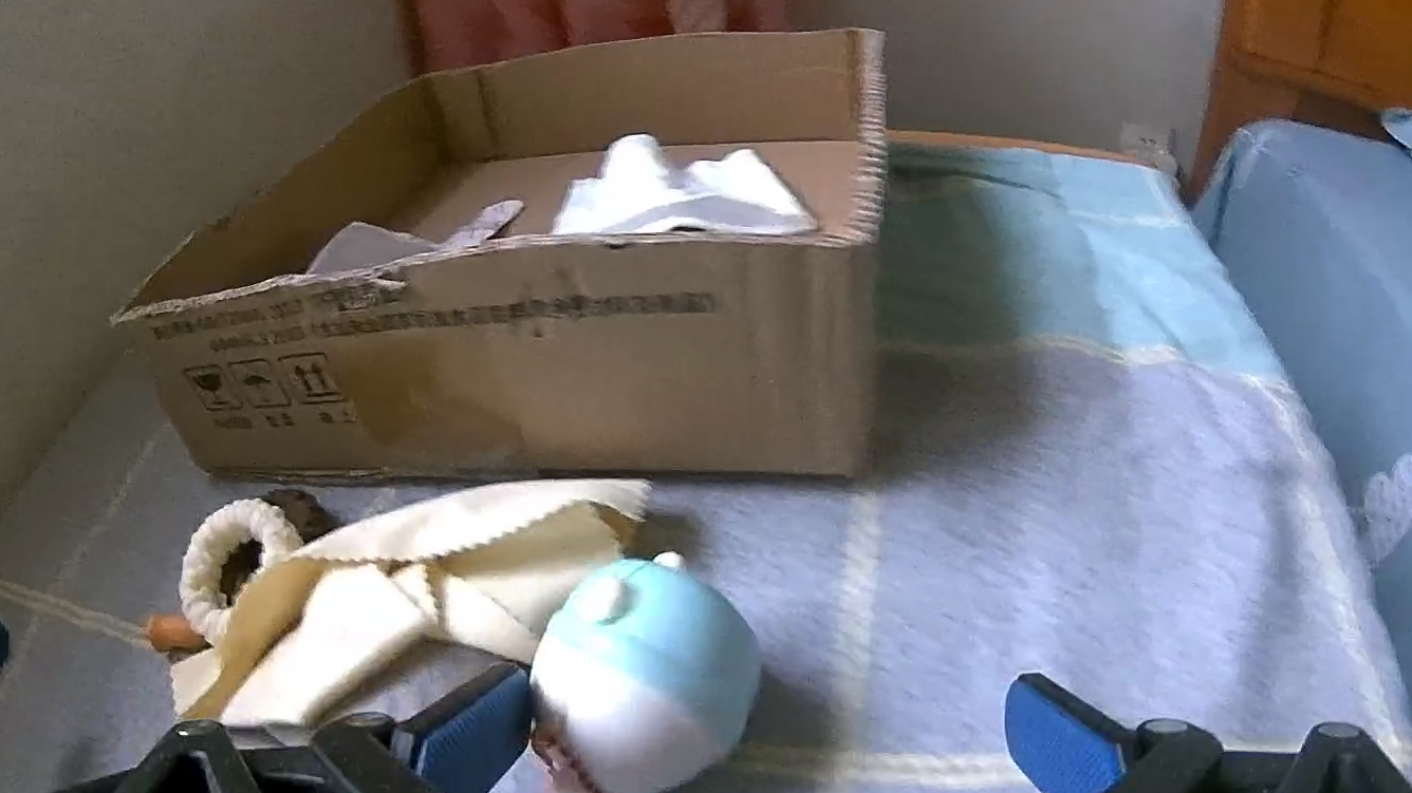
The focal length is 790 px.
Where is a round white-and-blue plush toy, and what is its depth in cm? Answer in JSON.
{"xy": [648, 665], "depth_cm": 12.5}
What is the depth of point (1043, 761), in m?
0.115
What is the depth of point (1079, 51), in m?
0.930
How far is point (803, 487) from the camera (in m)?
0.227
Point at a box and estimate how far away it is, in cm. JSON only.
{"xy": [531, 351], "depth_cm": 19.6}
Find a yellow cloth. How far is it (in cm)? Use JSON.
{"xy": [478, 565], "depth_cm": 19.1}
